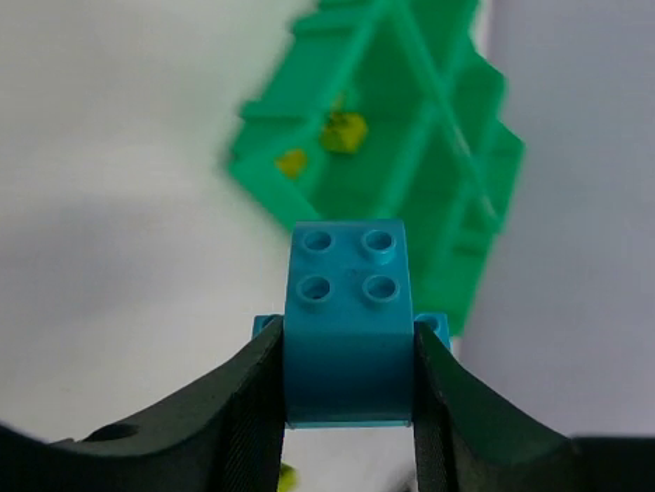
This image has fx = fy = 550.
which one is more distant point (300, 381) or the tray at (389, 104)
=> The tray at (389, 104) is the farther one.
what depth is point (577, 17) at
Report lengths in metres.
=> The camera is 0.717 metres from point (577, 17).
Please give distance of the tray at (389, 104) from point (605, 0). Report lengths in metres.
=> About 0.405 metres apart.
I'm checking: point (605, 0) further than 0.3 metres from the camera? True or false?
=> true
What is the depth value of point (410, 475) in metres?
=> Roughly 0.762 metres from the viewpoint.
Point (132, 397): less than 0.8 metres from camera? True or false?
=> true
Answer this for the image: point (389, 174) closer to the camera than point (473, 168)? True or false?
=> true
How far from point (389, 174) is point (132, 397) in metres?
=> I'd say 0.260 metres.
